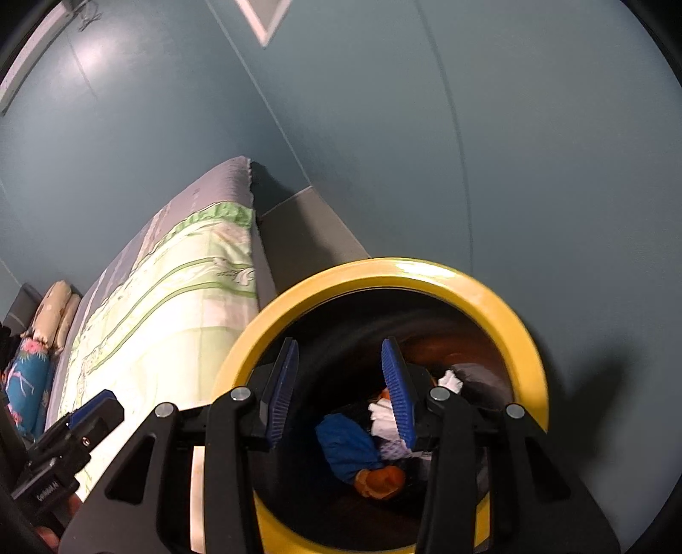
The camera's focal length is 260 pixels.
> How far from the camera would you say point (391, 190) is?
41.9 cm
> Say how far point (489, 171) is from point (391, 190).
25.5 cm
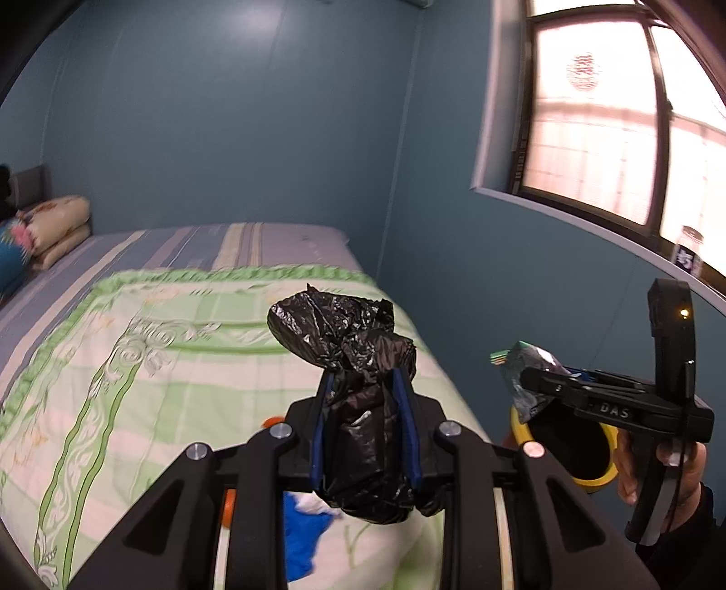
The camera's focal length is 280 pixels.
> How far from the camera would you say point (485, 498) is?
4.8 cm
> Say how far point (485, 498) is from point (522, 313).
80.8 cm
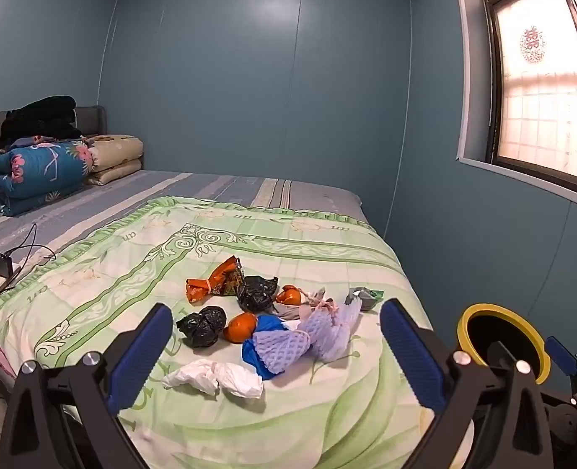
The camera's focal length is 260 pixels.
> How far from the camera would you say point (157, 219) is?
82.8 cm
> Say how far point (168, 391) is from point (326, 128).
178.4 cm
